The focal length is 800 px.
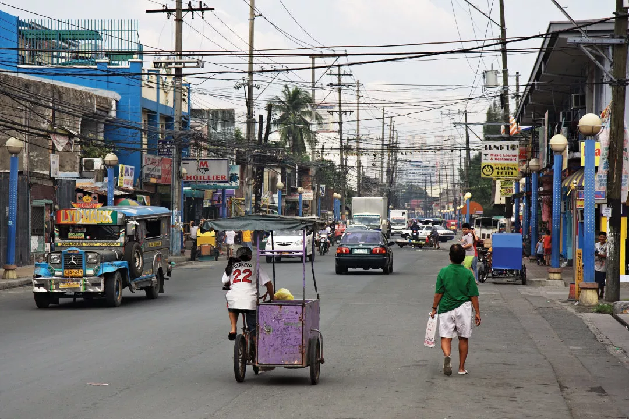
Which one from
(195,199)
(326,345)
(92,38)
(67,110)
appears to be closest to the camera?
(326,345)

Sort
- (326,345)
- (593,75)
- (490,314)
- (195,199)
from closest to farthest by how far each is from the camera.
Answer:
(326,345) → (490,314) → (593,75) → (195,199)

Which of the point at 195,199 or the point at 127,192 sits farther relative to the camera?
the point at 195,199

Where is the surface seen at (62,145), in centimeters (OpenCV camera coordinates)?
(-901, -230, 2856)

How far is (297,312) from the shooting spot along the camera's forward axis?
8.95 meters

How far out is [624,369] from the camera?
1045 centimetres

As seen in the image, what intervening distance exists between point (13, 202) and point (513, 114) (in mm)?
35361

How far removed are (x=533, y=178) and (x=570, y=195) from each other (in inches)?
66.6

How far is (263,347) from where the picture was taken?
8953 mm

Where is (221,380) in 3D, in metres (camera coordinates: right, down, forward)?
(-1.07, 1.96, 9.15)

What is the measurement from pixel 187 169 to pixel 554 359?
123ft

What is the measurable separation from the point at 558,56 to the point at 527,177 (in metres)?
15.6

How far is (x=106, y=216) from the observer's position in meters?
18.3

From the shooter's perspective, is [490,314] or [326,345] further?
[490,314]

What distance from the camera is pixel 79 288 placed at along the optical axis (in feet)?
56.9

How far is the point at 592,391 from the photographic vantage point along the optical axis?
29.0 feet

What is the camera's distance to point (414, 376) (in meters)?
9.43

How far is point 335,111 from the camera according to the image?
223ft

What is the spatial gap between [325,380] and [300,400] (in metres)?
1.22

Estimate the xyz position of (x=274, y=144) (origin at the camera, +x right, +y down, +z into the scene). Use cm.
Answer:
(-333, -539, 6575)

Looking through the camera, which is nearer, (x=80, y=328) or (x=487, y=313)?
(x=80, y=328)

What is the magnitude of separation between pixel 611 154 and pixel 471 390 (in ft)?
37.1

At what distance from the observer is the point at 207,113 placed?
222 ft
